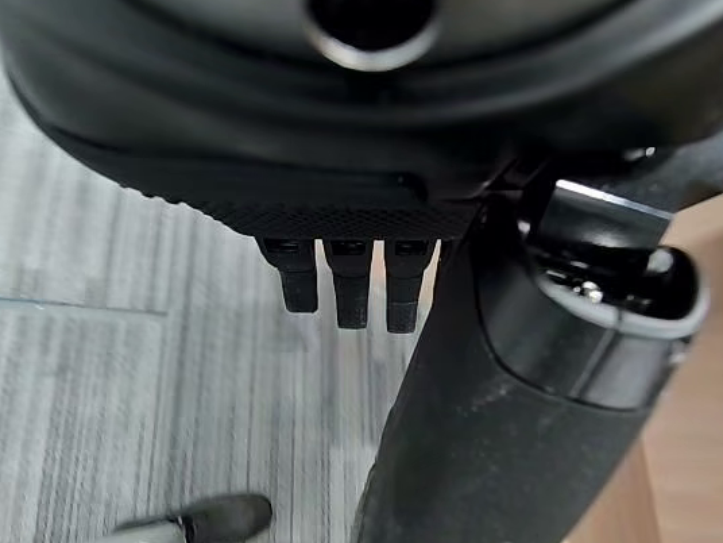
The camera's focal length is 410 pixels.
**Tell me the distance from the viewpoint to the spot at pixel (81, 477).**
49.5 cm

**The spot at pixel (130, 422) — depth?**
53.4 cm

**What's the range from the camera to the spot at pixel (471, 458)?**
6.4 cm

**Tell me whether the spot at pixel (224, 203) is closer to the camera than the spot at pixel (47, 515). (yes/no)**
yes

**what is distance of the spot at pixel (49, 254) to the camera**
56.8 cm

